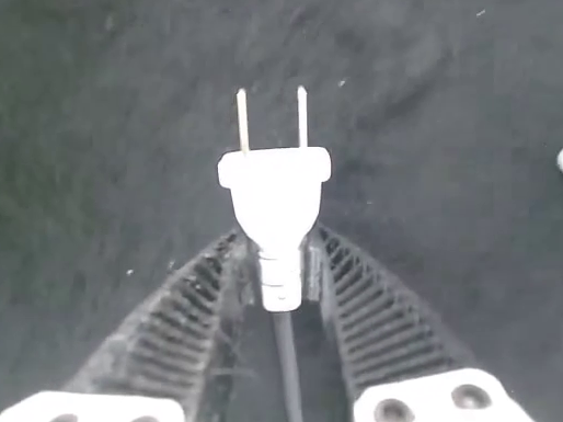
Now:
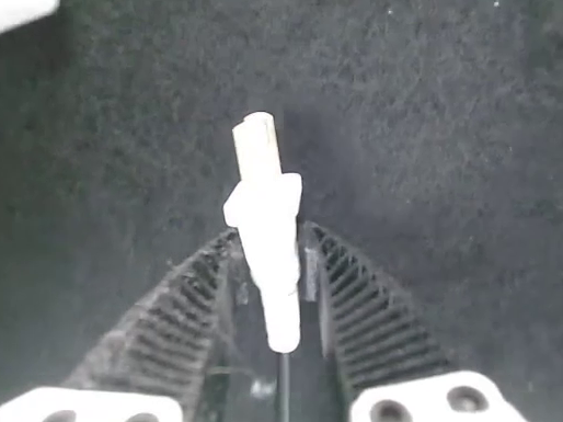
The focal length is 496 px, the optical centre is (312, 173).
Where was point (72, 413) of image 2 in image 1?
on the gripper
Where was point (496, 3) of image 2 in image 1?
[341, 84]
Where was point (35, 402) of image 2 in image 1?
on the gripper
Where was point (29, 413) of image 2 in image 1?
on the gripper
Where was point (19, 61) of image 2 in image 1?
out of view
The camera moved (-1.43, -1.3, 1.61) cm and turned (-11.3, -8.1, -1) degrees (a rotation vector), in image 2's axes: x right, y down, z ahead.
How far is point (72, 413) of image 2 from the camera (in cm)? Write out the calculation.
Same point in image 1: it moves with the camera, so can't triangulate
Depth by eye: about 7.2 cm
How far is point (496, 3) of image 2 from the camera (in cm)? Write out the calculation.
Same point in image 1: (341, 84)
Lens distortion: small
Corrected for the turn = (341, 84) rotated by (11.3, 8.1, 1) degrees = (419, -24)
Shift in x = 419 - 496 = -77 px
Pixels from centre = 419 - 312 = 107 px
Depth = (focal length * move right - pixels from centre * move ahead) / shift = (496 * (-1.43) - 107 * 1.61) / (-77) = (-709.28 - 172.27) / (-77) = -881.55 / (-77) = 11.4 cm
